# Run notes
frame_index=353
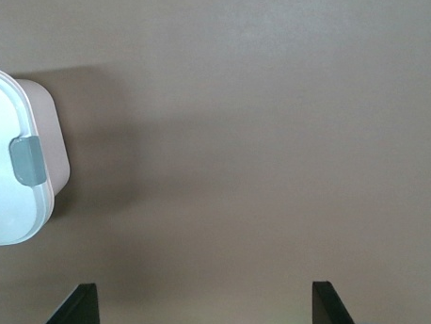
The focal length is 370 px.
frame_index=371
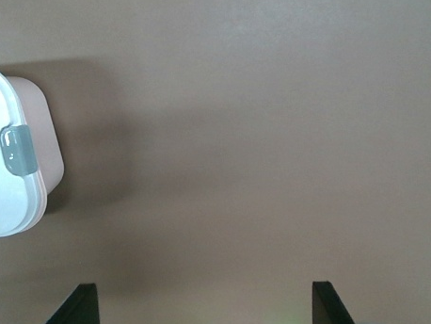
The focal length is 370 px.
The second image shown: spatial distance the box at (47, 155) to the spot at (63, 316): 19.2 inches.
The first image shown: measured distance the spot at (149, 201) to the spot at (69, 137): 6.8 inches.
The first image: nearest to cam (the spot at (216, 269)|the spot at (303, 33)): The spot at (303, 33).
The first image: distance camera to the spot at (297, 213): 25.9 inches.
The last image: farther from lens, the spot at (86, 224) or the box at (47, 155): The spot at (86, 224).
